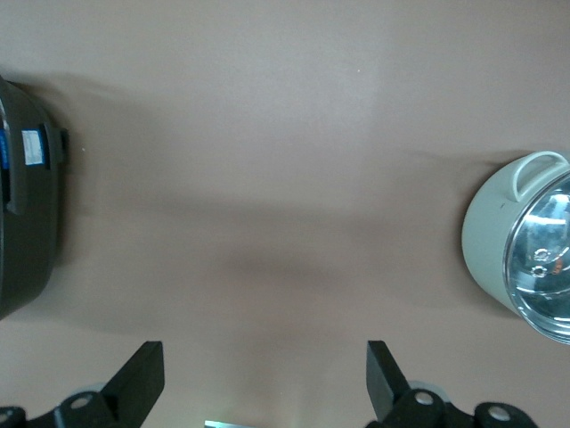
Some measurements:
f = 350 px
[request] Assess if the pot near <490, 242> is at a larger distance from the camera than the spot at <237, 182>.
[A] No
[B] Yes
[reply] [A] No
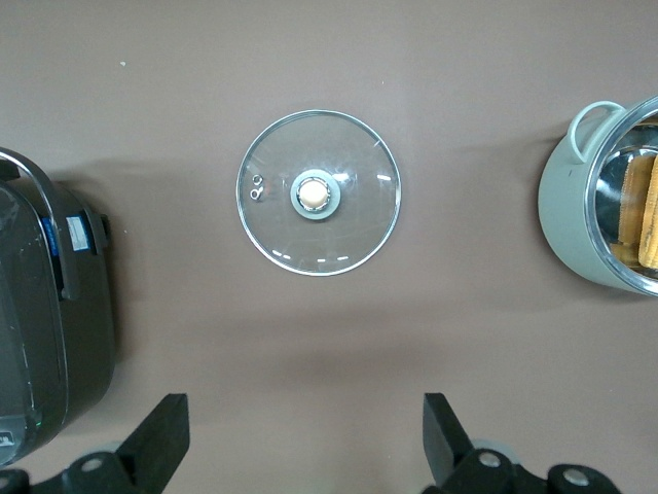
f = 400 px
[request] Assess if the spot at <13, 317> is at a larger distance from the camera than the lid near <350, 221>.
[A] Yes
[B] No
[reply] [B] No
